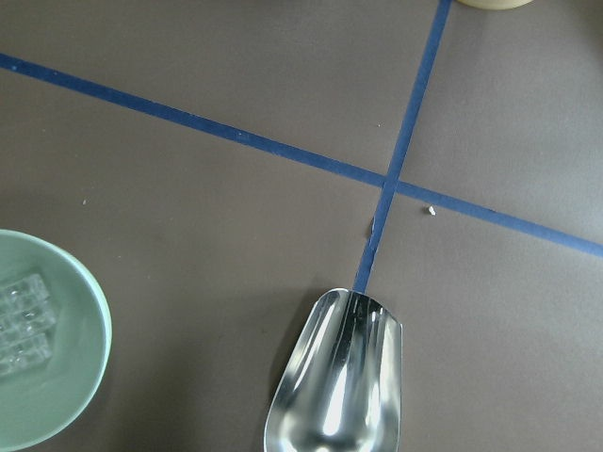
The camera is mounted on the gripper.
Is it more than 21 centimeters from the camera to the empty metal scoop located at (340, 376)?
yes
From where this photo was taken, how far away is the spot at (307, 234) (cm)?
33.8 centimeters
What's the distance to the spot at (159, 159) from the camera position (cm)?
32.4 centimeters
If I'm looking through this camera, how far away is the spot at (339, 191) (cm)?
34.1 centimeters
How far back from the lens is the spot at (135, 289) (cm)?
32.3 centimeters
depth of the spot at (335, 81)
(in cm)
34.0 centimeters
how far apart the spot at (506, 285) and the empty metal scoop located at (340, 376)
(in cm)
15.8 centimeters
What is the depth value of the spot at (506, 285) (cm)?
35.9 centimeters
